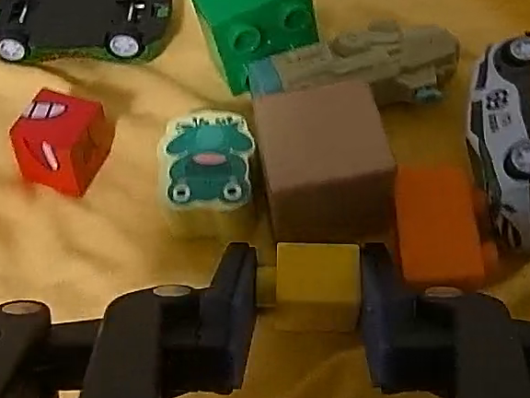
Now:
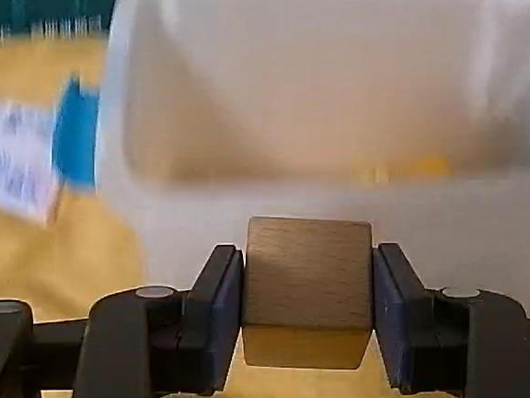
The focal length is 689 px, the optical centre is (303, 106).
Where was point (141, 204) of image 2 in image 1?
out of view
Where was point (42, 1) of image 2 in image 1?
out of view
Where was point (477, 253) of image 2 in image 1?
out of view
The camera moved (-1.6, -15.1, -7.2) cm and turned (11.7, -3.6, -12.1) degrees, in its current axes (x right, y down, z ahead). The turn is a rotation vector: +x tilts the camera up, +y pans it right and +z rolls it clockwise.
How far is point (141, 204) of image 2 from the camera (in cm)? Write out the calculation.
Same point in image 1: out of view, so can't triangulate
Depth ≈ 24.7 cm
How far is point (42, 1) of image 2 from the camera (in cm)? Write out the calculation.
Same point in image 1: out of view, so can't triangulate
Depth ≈ 50.2 cm
